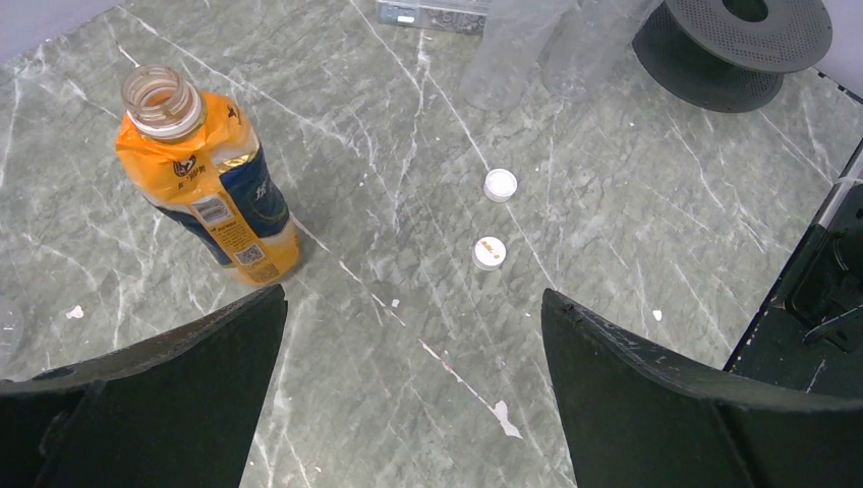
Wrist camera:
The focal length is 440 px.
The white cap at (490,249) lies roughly 26 cm from the fingertips.
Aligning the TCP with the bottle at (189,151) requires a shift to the left.
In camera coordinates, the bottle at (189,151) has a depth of 21 cm.
